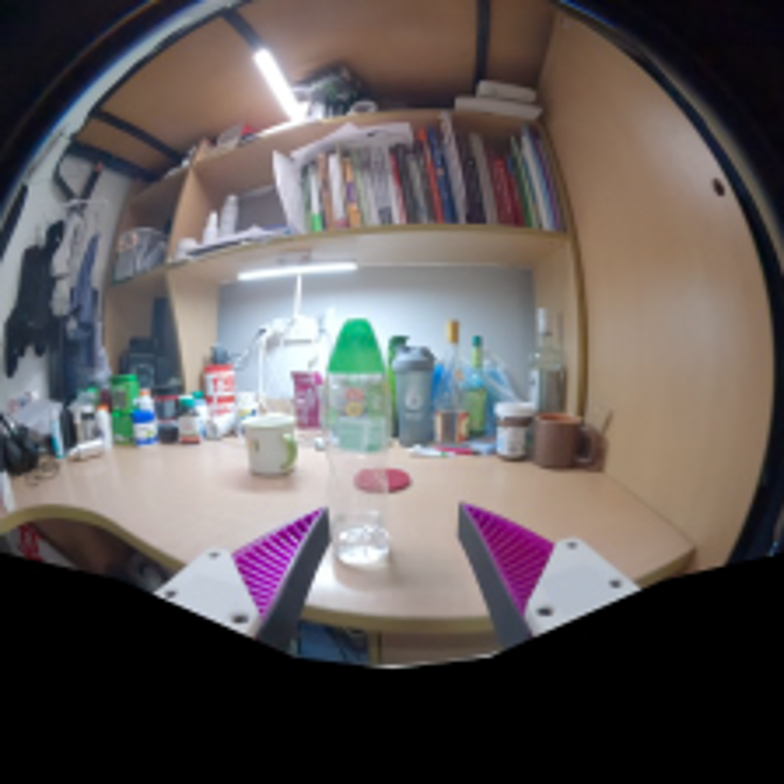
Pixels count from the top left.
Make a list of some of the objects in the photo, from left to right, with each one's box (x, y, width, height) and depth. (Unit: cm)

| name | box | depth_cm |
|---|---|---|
| white mug | [242, 413, 56, 63] | 46.8 |
| clear bottle | [326, 318, 62, 249] | 24.4 |
| book | [343, 154, 21, 74] | 57.9 |
| red coaster | [354, 469, 56, 25] | 47.5 |
| gray shaker bottle | [392, 346, 42, 102] | 63.7 |
| book | [427, 126, 31, 98] | 53.4 |
| clear bottle | [434, 318, 35, 126] | 63.6 |
| book | [441, 112, 25, 112] | 51.0 |
| book | [455, 133, 31, 91] | 53.6 |
| clear bottle | [462, 336, 24, 102] | 67.8 |
| clear bottle | [528, 308, 39, 105] | 59.6 |
| brown mug | [532, 413, 70, 56] | 47.9 |

